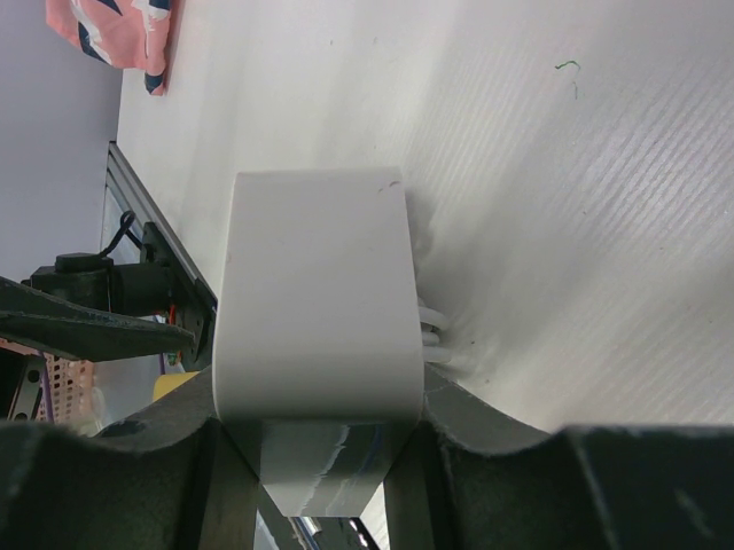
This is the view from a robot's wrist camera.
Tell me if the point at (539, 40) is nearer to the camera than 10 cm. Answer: No.
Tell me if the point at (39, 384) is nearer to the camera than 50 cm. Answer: Yes.
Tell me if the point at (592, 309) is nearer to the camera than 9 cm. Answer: No.
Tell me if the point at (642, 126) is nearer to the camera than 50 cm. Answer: Yes.
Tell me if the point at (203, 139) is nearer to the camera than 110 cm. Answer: Yes.
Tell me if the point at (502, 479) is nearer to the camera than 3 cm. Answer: No.
